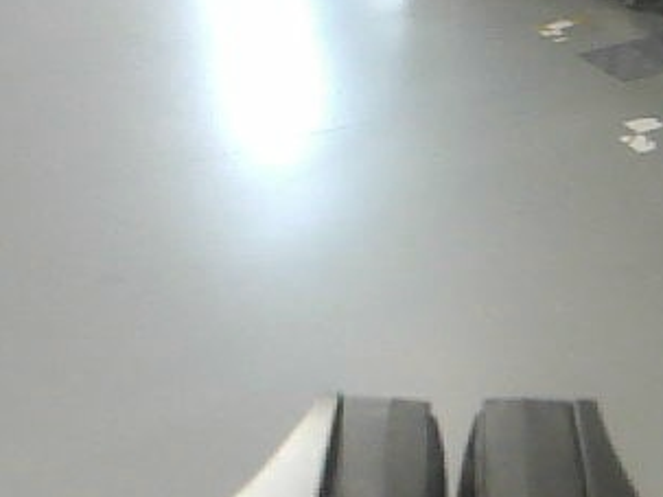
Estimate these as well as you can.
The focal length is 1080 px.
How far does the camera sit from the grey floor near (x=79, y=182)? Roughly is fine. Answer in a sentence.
In camera coordinates, the grey floor near (x=79, y=182) has a depth of 79in.
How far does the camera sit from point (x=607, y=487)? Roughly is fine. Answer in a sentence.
In camera coordinates, point (x=607, y=487) has a depth of 4in.
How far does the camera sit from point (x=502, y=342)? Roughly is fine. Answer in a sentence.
In camera coordinates, point (x=502, y=342) has a depth of 61in.
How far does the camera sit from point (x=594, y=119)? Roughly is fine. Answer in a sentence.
In camera coordinates, point (x=594, y=119) has a depth of 83in.
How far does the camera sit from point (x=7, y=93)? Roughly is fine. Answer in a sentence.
In camera coordinates, point (x=7, y=93) has a depth of 92in.
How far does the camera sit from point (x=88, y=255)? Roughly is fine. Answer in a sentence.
In camera coordinates, point (x=88, y=255) has a depth of 71in.
